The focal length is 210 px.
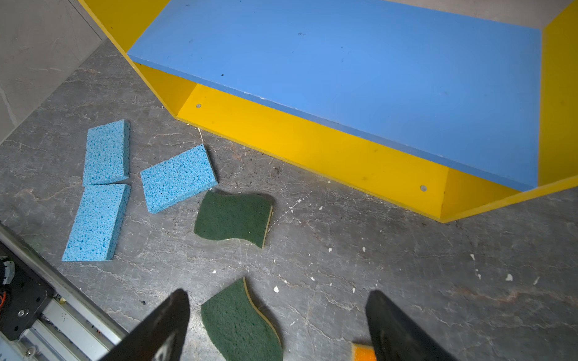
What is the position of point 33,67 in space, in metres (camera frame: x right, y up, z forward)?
(-0.600, 0.248, 0.463)

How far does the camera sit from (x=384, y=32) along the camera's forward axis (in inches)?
10.61

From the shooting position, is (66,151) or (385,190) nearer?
(385,190)

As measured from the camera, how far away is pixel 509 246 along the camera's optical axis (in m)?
0.318

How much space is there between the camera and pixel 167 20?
0.290m

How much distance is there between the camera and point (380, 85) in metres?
0.243

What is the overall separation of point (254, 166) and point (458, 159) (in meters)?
0.279

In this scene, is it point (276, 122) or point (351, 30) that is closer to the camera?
point (351, 30)

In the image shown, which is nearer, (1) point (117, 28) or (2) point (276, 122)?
(1) point (117, 28)

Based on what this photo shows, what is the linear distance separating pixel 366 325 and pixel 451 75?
310mm

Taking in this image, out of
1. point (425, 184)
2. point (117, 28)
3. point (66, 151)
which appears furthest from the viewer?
point (66, 151)

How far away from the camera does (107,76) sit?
0.454 meters

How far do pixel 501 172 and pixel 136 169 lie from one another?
51.3cm

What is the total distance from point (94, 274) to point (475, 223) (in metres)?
0.598

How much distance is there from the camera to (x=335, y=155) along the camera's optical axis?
361 mm

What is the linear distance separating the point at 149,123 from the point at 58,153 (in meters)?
0.183

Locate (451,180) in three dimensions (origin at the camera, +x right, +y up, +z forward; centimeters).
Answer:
(24.6, 0.1, 32.7)

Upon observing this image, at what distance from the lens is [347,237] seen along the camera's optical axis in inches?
12.90

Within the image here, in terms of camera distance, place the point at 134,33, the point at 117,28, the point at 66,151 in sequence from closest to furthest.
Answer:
1. the point at 117,28
2. the point at 134,33
3. the point at 66,151

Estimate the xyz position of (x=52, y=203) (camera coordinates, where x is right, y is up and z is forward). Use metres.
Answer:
(-0.427, -0.038, 0.357)

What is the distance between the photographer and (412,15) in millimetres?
278

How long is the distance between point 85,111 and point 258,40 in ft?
1.378

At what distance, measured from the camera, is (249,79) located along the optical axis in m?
0.252
